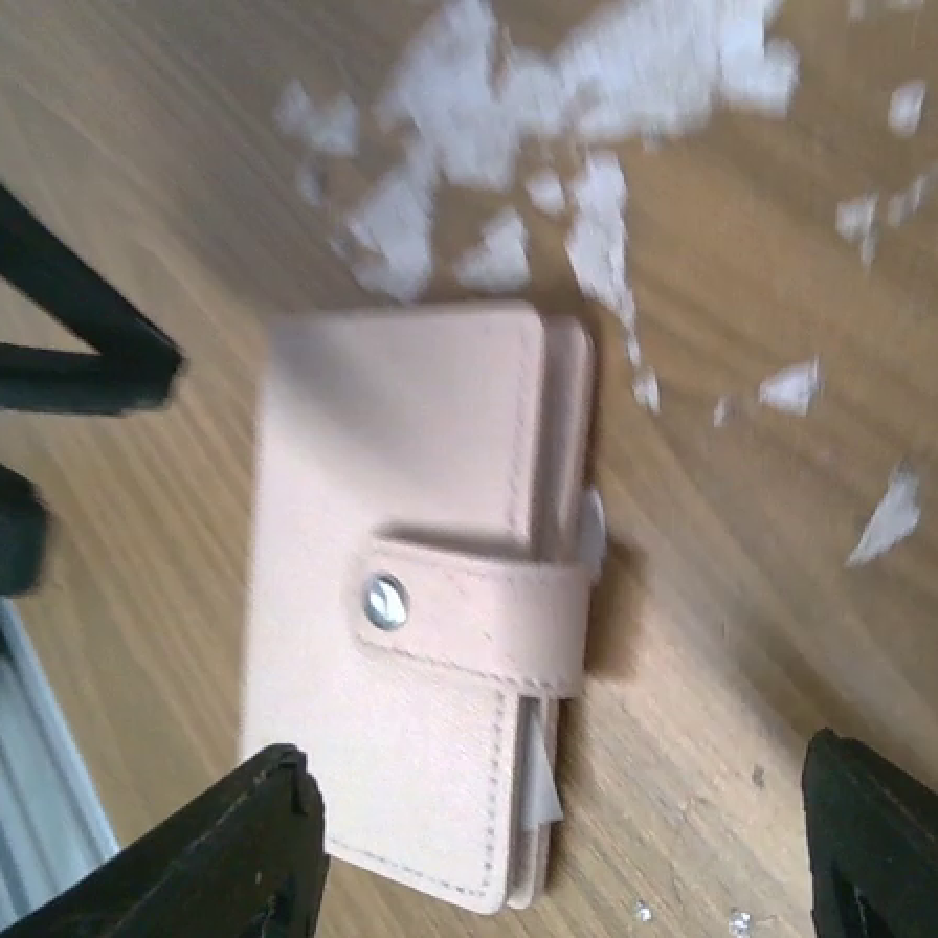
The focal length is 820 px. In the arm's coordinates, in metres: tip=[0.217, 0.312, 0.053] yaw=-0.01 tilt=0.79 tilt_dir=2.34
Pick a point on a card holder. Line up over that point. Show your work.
Card holder: pixel (415, 643)
Going straight down, the gripper lands at: (717, 727)
Gap right in the image: about -0.047 m
Gap up in the image: about 0.013 m
Image right, in the arm's axes = (cos(yaw), sin(yaw)) = (cos(-0.01), sin(-0.01)) = (1.000, -0.010)
Image up, in the arm's axes = (-sin(yaw), cos(yaw)) = (0.010, 1.000)
Move = gap right * image right + gap up * image up = -0.047 * (1.000, -0.010) + 0.013 * (0.010, 1.000) = (-0.047, 0.013) m
New position = tip + move = (0.217, 0.312) + (-0.047, 0.013) = (0.170, 0.325) m
Length of the move = sqrt((-0.047)^2 + 0.013^2) = 0.049 m
Lined up before the move (within 0.02 m)? 0.049 >= 0.02, so no
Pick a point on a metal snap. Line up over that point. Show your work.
Metal snap: pixel (386, 597)
Going straight down, the gripper lands at: (717, 727)
Gap right in the image: about -0.053 m
Gap up in the image: about 0.020 m
Image right, in the arm's axes = (cos(yaw), sin(yaw)) = (cos(-0.01), sin(-0.01)) = (1.000, -0.010)
Image up, in the arm's axes = (-sin(yaw), cos(yaw)) = (0.010, 1.000)
Move = gap right * image right + gap up * image up = -0.053 * (1.000, -0.010) + 0.020 * (0.010, 1.000) = (-0.053, 0.021) m
New position = tip + move = (0.217, 0.312) + (-0.053, 0.021) = (0.164, 0.333) m
Length of the move = sqrt((-0.053)^2 + 0.021^2) = 0.057 m
Lined up before the move (within 0.02 m)? 0.057 >= 0.02, so no
